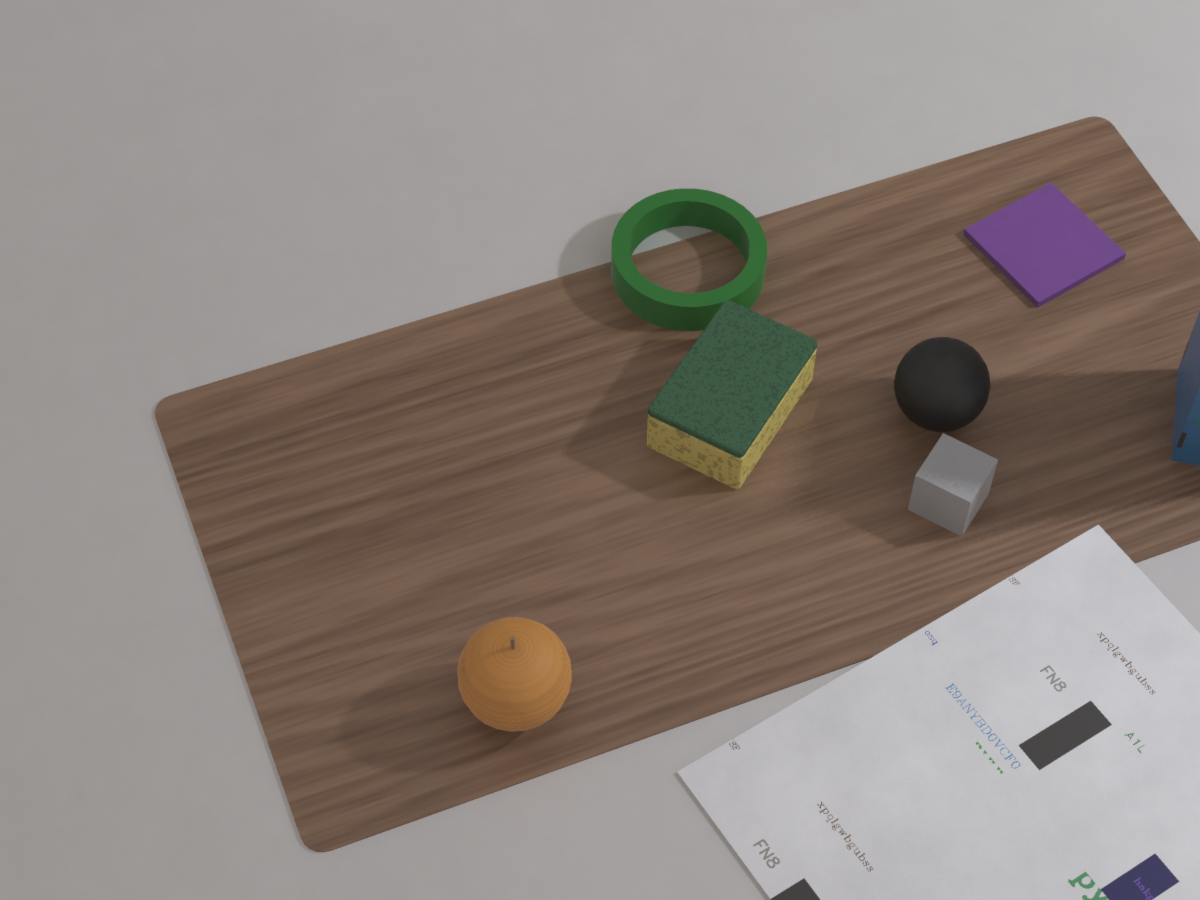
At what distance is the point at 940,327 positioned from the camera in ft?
4.36

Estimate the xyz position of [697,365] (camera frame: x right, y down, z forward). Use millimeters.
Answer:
(58, -50, 1261)

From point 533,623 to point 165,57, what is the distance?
0.55 m

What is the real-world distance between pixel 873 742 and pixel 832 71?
1.690 feet

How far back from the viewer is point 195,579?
1.22 m

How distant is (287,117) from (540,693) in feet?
1.64

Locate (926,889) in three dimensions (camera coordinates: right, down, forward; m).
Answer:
(0.171, 0.230, 1.111)

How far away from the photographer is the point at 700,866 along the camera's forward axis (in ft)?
3.67

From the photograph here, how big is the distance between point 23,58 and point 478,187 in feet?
1.11

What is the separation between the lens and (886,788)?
114.4cm

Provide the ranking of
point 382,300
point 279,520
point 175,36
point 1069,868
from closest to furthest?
point 1069,868, point 279,520, point 382,300, point 175,36

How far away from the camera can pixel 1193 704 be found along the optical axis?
1175 millimetres

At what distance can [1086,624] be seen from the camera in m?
1.20

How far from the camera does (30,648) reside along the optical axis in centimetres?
119.3

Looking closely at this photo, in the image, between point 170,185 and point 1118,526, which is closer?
point 1118,526

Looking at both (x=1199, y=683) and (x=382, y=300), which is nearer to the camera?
(x=1199, y=683)

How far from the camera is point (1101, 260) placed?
135.3 centimetres
